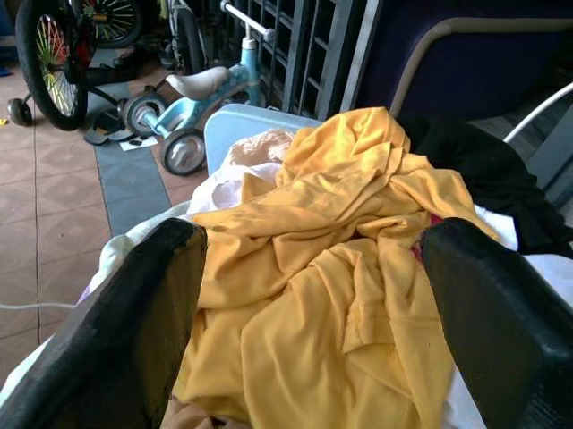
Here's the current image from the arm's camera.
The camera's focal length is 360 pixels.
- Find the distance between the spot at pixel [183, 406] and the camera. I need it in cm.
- 18.5 centimetres
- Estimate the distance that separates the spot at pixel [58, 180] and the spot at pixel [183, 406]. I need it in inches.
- 46.0 inches
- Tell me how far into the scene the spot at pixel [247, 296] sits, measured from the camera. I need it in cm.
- 18.6 centimetres
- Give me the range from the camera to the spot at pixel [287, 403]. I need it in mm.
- 163 millimetres
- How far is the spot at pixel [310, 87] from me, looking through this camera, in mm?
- 1235 millimetres
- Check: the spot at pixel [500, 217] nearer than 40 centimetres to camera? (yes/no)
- Yes
